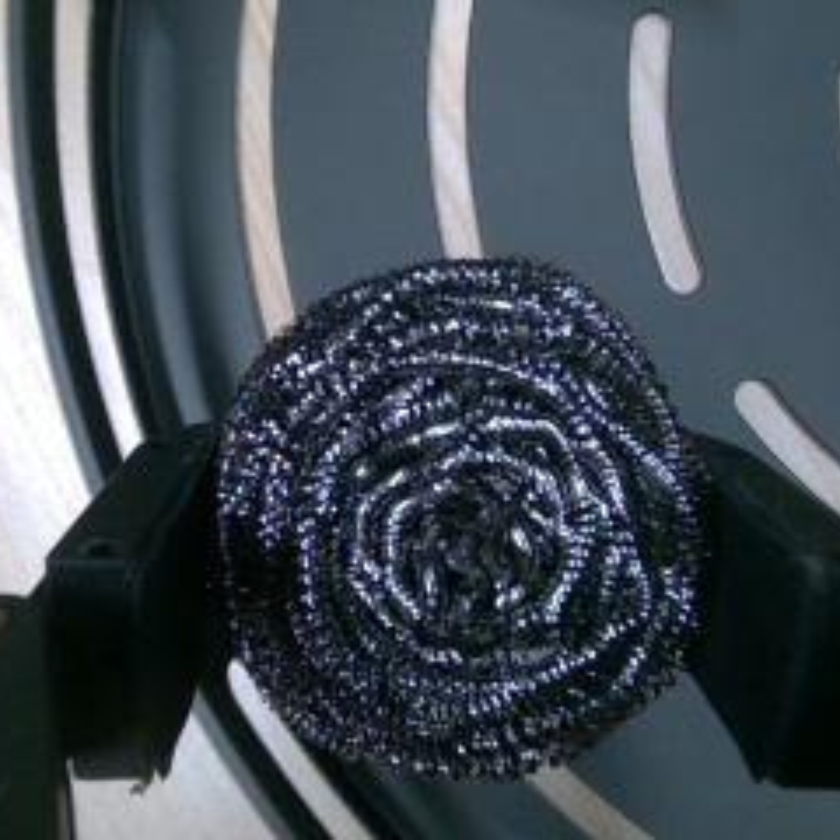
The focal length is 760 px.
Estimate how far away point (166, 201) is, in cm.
15.9
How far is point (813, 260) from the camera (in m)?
0.149
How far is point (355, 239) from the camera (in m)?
0.157
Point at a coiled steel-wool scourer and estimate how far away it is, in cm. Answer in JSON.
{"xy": [460, 484], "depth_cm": 6.8}
